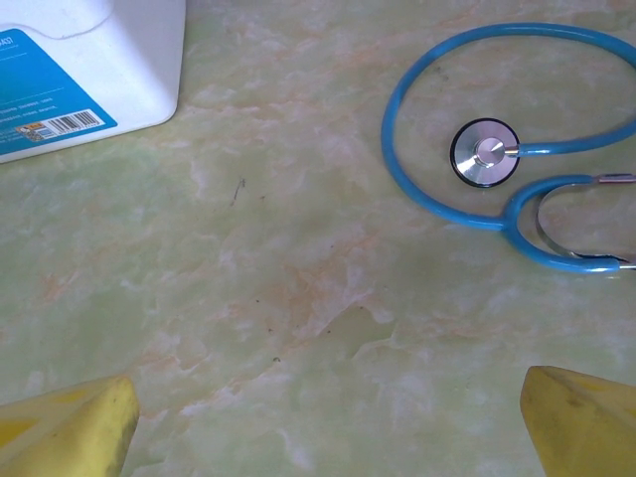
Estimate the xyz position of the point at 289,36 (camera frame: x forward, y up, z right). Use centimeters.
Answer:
(37.2, 19.6, -3.0)

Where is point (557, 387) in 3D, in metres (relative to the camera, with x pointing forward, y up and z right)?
(0.079, -0.030, 0.049)

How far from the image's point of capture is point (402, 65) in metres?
0.327

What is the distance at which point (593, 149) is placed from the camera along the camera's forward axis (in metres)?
0.258

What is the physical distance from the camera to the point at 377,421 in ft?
0.712

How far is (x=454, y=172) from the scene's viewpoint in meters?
0.273

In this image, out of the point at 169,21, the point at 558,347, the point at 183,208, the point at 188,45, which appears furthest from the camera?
the point at 188,45

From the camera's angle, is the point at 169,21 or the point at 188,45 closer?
the point at 169,21

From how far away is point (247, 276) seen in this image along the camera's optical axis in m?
0.272

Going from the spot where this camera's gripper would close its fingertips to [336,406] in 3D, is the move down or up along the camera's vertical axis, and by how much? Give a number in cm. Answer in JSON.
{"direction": "down", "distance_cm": 6.1}

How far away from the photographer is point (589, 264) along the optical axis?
0.718 ft

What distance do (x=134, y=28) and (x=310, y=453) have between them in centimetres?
31.8

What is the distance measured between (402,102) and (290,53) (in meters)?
0.126

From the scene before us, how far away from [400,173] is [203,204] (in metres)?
0.155

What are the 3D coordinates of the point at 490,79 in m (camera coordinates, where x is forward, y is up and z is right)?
(0.302, 0.126, 0.134)

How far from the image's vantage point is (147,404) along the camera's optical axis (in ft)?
0.810

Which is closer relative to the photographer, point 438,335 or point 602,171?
point 438,335

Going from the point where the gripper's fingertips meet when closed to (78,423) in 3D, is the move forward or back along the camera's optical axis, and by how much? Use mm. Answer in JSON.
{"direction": "back", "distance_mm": 19}

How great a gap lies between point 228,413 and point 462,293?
0.529 feet

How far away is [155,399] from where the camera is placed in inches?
9.74

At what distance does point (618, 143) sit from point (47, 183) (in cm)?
46.2

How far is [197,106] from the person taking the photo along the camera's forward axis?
356mm

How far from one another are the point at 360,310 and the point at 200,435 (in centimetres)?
12.3

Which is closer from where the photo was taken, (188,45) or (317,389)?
(317,389)

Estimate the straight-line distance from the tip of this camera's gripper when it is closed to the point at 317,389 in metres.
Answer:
0.148

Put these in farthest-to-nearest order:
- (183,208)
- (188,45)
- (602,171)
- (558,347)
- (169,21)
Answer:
(188,45) → (169,21) → (183,208) → (602,171) → (558,347)

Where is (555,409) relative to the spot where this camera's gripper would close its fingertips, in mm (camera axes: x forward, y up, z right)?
(-12, 0, 48)
